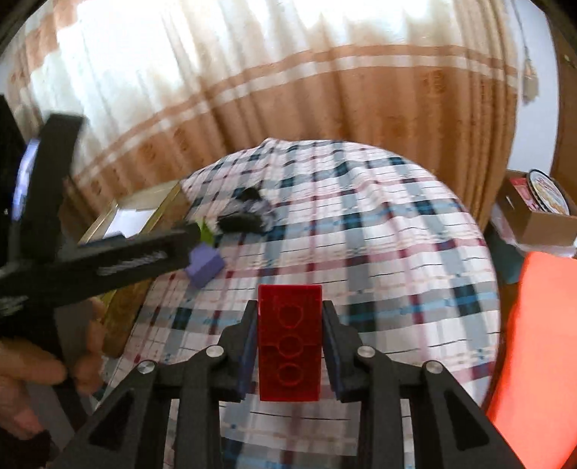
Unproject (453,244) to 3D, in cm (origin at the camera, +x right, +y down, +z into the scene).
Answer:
(14.1, 0.6, 16.2)

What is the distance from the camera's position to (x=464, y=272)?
0.460ft

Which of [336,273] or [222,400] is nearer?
[222,400]

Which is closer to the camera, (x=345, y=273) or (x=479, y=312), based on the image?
(x=479, y=312)

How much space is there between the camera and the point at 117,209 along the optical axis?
0.386m

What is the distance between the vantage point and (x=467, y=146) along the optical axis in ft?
1.583

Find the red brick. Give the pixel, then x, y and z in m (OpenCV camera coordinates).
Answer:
(289,342), at (0.001, 0.052, 0.103)

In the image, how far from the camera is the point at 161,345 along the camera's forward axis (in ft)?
0.581

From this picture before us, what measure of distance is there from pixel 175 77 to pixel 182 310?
2.273 feet

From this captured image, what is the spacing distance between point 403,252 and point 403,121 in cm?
56.7

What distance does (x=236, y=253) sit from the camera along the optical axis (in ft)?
0.808

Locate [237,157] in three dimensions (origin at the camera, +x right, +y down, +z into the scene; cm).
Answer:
(-10.3, -15.8, 44.9)

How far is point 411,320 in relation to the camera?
13.2 centimetres

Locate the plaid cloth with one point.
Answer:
(380,252)

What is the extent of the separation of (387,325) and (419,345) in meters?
0.027

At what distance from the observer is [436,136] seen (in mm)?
574

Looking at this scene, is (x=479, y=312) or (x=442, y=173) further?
(x=442, y=173)

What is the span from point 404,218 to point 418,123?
21.55 inches

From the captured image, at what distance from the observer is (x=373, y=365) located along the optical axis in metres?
0.066
